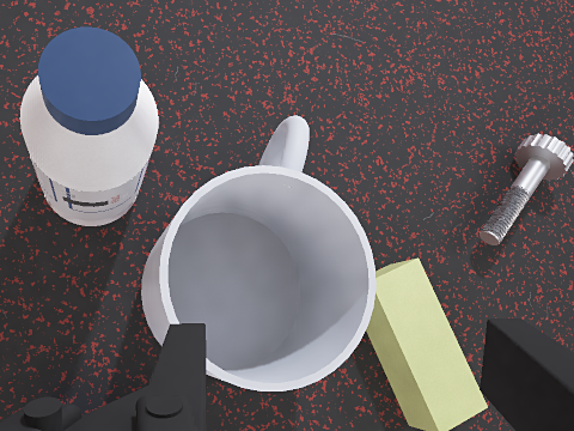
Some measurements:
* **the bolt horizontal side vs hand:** Right
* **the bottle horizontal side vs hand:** Left
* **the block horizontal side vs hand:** Right
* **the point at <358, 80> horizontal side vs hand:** Right
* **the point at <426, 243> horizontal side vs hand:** Right
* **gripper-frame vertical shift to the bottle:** 36 mm up
